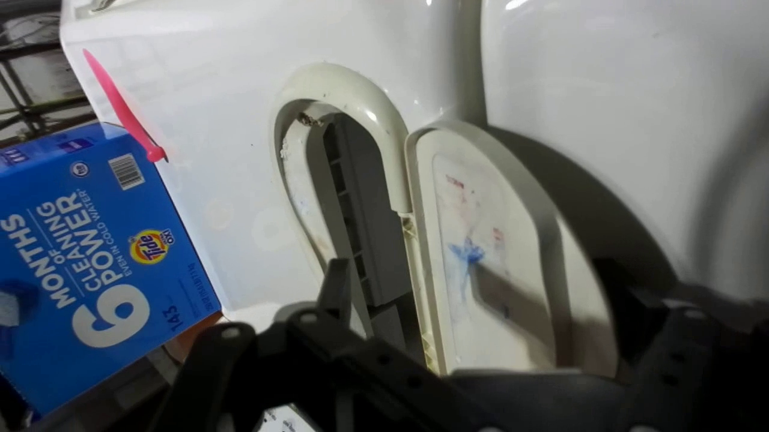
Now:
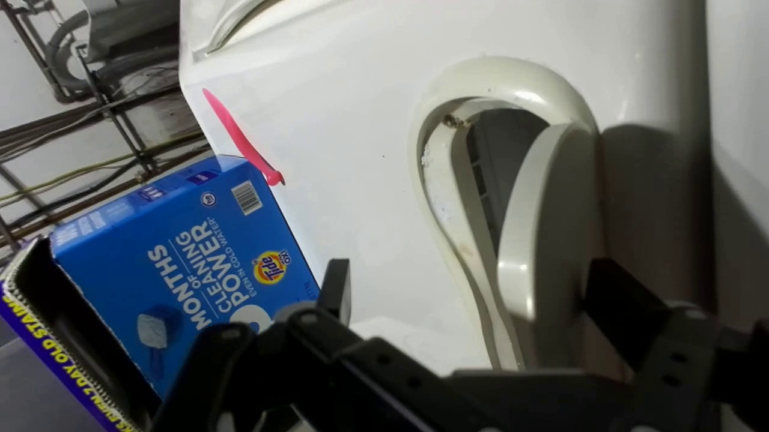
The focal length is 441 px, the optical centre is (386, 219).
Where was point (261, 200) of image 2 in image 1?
[143, 176]
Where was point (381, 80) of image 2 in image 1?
[247, 69]
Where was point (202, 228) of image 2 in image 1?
[70, 199]
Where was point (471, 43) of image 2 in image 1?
[317, 48]
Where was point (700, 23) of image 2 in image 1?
[477, 63]
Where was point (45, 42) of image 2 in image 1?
out of view
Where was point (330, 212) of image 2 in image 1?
[211, 195]
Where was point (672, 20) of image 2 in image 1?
[457, 57]
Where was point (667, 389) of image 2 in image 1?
on the gripper
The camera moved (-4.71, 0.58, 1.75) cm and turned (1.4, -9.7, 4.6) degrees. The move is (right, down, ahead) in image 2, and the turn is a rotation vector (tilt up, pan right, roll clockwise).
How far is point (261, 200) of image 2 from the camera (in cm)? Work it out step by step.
Same point in image 1: (143, 176)
Lens distortion: small
With the camera's turn undone = (143, 176) rotated by (-1.4, 9.7, -4.6) degrees = (231, 205)
Shift in x = 231 − 261 = -30 px
Pixels from centre = 231 − 386 = -155 px
Depth = (focal length × move right − pixels from centre × move ahead) / shift = (441 × (-4.71) − (-155) × 1.75) / (-30) = (-2077.11 − (-271.25)) / (-30) = -1805.86 / (-30) = 60.2 cm
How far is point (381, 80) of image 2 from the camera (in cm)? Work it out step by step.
Same point in image 1: (247, 69)
Lens distortion: small
With the camera's turn undone = (247, 69) rotated by (-1.4, 9.7, -4.6) degrees = (316, 95)
Shift in x = 316 − 381 = -65 px
Pixels from centre = 316 − 386 = -70 px
Depth = (focal length × move right − pixels from centre × move ahead) / shift = (441 × (-4.71) − (-70) × 1.75) / (-65) = (-2077.11 − (-122.5)) / (-65) = -1954.61 / (-65) = 30.1 cm
